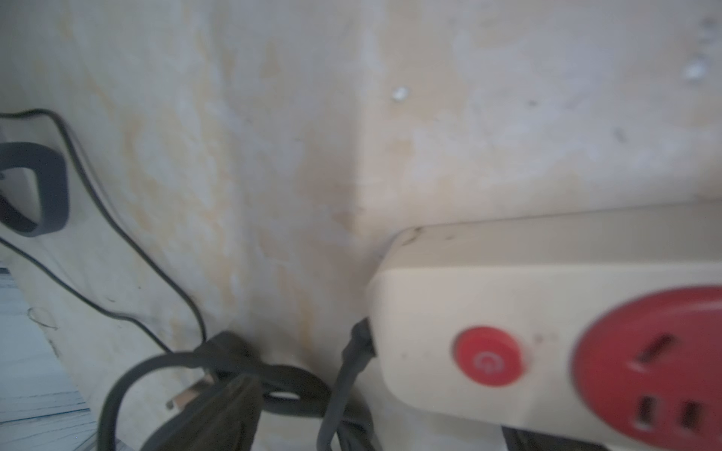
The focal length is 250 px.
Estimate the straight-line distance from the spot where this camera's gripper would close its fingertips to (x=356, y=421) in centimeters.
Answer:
4.1

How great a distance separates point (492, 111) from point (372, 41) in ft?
0.119

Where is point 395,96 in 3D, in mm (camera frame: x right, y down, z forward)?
(8, -37, 71)

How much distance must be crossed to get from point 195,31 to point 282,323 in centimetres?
11.2

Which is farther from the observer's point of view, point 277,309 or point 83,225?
point 83,225

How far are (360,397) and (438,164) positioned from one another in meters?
0.107

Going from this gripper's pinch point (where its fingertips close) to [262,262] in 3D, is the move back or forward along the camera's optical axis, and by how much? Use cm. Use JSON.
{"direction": "forward", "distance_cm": 1.8}

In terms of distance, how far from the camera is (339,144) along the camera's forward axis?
0.267 feet

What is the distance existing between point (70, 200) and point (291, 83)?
0.566 feet

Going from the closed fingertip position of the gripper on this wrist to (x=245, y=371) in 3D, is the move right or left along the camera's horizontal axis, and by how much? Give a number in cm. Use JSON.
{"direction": "left", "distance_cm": 5.5}

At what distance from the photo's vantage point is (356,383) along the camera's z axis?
119mm

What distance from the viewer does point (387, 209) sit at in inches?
3.28

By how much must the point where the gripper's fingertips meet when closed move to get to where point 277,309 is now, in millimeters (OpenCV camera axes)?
(-43, -18, 25)

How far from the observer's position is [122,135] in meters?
0.116

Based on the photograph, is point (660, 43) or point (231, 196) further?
point (231, 196)

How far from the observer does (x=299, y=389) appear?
0.118 m

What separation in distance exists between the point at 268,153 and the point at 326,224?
3.2 cm

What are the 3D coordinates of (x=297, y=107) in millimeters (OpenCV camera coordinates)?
(-23, -39, 82)

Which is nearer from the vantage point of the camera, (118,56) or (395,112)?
(395,112)

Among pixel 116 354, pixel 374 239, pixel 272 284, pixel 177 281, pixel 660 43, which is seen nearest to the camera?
pixel 660 43

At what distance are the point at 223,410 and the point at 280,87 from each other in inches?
3.66

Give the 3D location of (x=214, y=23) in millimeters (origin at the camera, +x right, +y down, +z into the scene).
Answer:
(-50, -65, 82)

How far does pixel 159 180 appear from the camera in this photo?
11.8 cm

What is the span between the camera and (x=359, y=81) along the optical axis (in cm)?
7.3

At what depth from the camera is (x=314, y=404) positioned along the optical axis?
0.390ft

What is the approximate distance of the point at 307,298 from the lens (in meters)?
0.111

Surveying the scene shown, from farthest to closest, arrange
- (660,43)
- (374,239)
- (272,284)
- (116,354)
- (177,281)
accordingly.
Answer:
(116,354) > (177,281) > (272,284) > (374,239) > (660,43)
